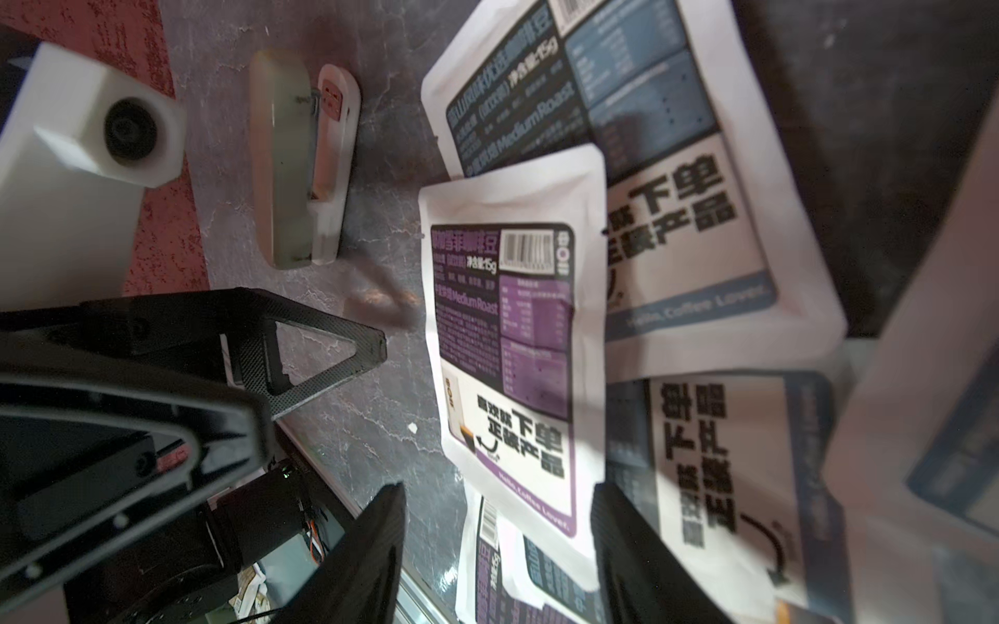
Prompt: What two moves in the plane at right angles to the fingers would put the TCP in line with the stapler @ (291, 162), in inches?
Response: Left 3.9 inches; up 2.8 inches

Prompt: What would it take, sideways and vertically, for the arm to point at the purple pouch @ (507, 323), in inches?
Response: Right 0.2 inches; up 1.2 inches

Prompt: How far forward along the gripper's axis does the stapler @ (291, 162) sit relative to the gripper's fingertips, in inches?
Response: 4.6 inches

Prompt: how far do I still have to push forward to be even with the purple pouch @ (507, 323)
In inches, please.
Response: 1.5 inches

